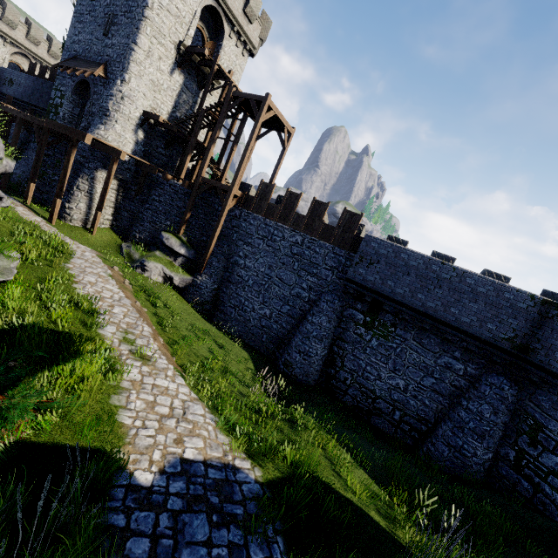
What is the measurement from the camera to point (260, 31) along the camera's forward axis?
26.1m

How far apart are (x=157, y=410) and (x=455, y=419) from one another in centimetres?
1246

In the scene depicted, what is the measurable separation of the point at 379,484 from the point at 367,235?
1080 cm

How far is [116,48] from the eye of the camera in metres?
20.0

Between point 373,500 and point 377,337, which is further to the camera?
point 377,337

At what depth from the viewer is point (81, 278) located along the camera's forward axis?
11008mm

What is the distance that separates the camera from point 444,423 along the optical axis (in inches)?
498

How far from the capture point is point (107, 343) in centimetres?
736

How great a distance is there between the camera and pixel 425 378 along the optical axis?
45.0ft

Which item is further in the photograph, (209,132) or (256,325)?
(209,132)

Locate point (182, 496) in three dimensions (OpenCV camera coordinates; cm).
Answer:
(-162, 365, 468)

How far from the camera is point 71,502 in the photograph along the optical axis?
371 cm

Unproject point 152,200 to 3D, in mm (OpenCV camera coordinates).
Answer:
(-9406, -5786, 20688)

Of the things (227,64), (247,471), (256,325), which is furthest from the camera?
(227,64)

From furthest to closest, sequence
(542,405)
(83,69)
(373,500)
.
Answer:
(83,69)
(542,405)
(373,500)

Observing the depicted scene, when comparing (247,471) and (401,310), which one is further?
(401,310)

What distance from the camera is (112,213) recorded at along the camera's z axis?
21.1 metres

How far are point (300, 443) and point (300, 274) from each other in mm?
10437

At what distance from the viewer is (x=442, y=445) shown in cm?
1203

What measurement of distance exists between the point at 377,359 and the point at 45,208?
23728 millimetres

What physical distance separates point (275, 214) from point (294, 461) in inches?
546

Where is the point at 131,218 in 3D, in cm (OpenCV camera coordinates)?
(-1122, -460, 2119)

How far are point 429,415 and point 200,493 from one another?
41.4 feet
